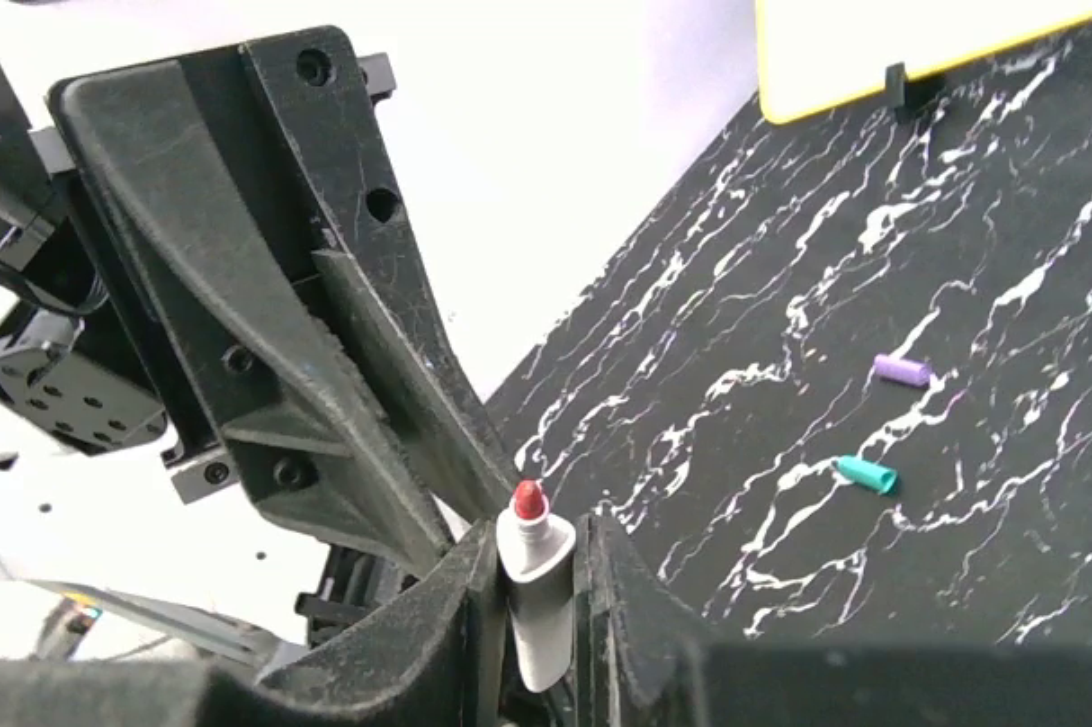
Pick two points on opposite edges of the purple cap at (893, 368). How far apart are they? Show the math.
Actual span ≈ 3.3 cm
Endpoints: (873, 363), (931, 377)
Span in the image = √((931 - 873)² + (377 - 363)²) = 60 px
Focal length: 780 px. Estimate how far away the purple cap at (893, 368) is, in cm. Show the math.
Depth = focal length · actual span / span in the image = 780 · 3.3 / 60 = 42.9 cm
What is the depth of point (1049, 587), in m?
0.336
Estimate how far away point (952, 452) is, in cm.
40.1
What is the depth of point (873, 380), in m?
0.458
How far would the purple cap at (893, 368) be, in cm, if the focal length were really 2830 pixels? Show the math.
Depth = focal length · actual span / span in the image = 2830 · 3.3 / 60 = 155.7 cm
